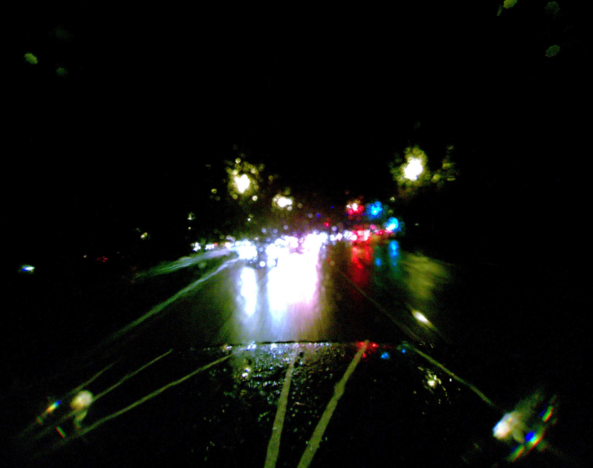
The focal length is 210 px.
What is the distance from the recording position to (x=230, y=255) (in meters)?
17.7

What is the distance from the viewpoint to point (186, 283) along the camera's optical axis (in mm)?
7071

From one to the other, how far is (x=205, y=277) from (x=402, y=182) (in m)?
29.5

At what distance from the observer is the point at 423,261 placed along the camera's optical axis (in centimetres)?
1050

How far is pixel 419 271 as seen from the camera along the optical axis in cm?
811

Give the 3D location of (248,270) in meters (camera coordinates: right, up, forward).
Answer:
(-2.42, -1.69, 10.33)

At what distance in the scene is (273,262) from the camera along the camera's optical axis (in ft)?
37.3

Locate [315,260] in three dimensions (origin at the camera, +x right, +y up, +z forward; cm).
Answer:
(108, -147, 1270)

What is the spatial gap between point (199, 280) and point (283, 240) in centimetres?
1887

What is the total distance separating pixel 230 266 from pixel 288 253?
718cm

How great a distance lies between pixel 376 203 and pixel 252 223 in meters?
50.6

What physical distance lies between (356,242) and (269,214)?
56.3m

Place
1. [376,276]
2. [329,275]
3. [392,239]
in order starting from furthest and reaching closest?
[392,239], [329,275], [376,276]

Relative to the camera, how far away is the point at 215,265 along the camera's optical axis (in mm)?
11365

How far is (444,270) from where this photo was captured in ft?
26.5

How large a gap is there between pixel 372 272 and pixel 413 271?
161 centimetres

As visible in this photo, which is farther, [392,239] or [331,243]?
[392,239]

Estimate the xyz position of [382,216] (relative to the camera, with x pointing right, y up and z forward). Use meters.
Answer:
(15.84, 3.65, 38.70)

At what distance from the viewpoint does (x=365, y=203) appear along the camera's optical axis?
39501 mm

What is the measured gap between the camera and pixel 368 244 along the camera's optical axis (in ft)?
79.6

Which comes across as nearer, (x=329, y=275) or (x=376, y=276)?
(x=376, y=276)

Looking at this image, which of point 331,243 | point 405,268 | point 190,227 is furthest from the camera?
point 190,227

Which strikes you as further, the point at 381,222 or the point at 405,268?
the point at 381,222
